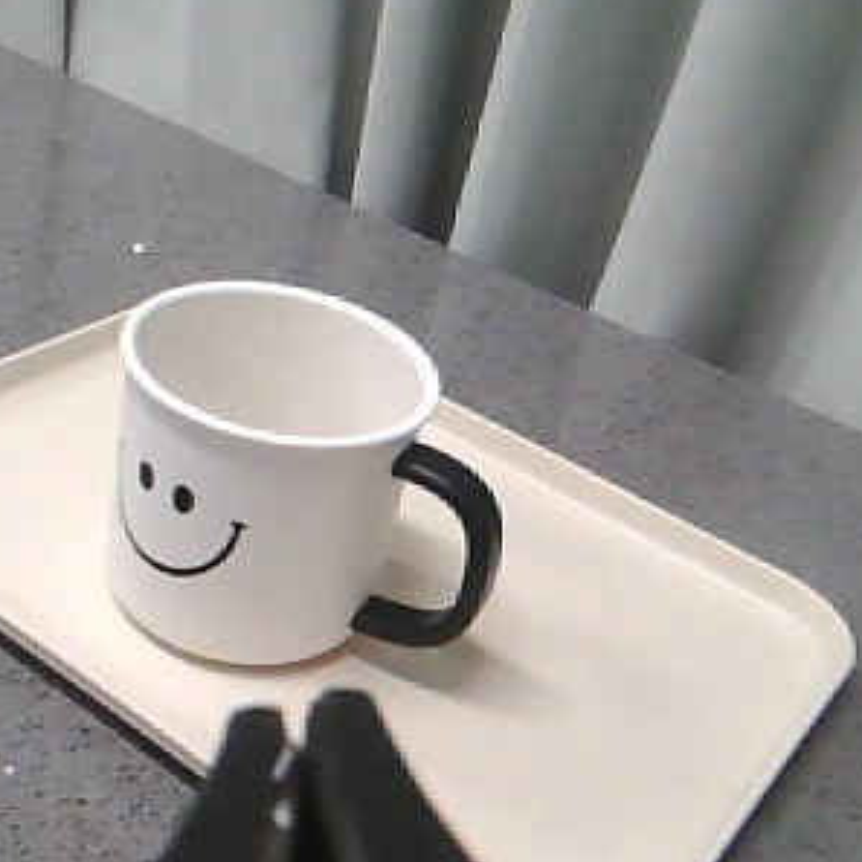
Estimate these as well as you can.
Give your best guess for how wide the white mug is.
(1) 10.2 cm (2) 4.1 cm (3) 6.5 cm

1

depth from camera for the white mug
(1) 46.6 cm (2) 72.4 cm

1

